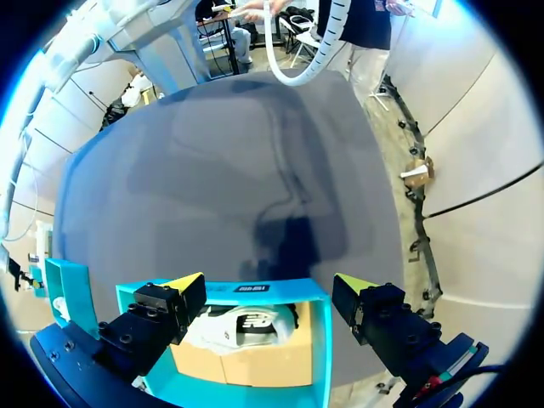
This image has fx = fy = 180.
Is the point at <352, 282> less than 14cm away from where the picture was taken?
Yes.
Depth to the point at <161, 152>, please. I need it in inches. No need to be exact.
17in.
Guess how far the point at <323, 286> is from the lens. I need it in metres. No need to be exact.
0.34m.
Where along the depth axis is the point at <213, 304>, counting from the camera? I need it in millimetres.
280mm.
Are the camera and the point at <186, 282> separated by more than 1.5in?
Yes.
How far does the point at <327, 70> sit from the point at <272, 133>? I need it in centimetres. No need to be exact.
37cm.
